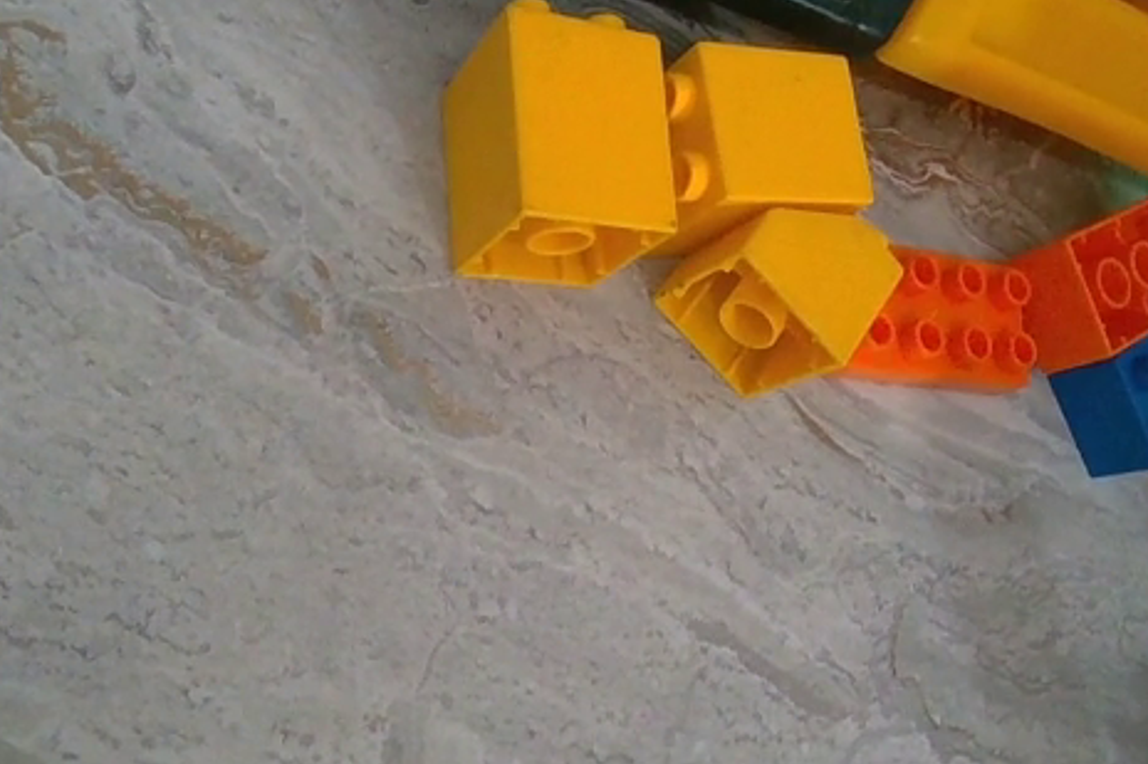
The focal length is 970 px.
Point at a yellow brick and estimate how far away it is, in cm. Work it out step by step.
Pixel: (557, 137)
Endpoints: (550, 12), (566, 283)
Apparent size = √((566 − 550)² + (283 − 12)²) = 271 px
Physical size ≈ 5.1 cm
Distance from the camera = focal length × physical size / apparent size = 970 × 5.1 / 271 = 18.3 cm
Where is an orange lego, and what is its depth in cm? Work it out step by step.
Pixel: (1129, 273)
Endpoints: (1095, 226), (1144, 334)
Apparent size = √((1144 − 1095)² + (334 − 226)²) = 119 px
Physical size ≈ 3.1 cm
Distance from the camera = focal length × physical size / apparent size = 970 × 3.1 / 119 = 25.3 cm
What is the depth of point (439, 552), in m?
0.183
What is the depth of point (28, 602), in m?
0.153
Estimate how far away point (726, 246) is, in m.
0.192
